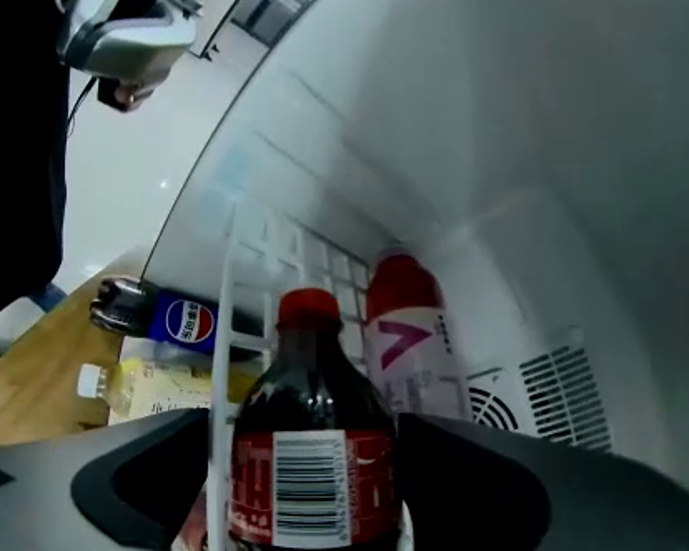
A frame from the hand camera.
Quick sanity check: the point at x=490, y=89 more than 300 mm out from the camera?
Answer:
no
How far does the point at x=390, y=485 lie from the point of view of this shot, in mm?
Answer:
Roughly 65 mm.
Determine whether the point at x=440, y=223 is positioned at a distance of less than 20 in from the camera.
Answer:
yes
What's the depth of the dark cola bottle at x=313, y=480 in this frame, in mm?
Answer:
Estimated at 57 mm.
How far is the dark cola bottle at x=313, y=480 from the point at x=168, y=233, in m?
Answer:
Around 0.24 m.
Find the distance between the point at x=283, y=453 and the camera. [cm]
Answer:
About 6 cm from the camera.
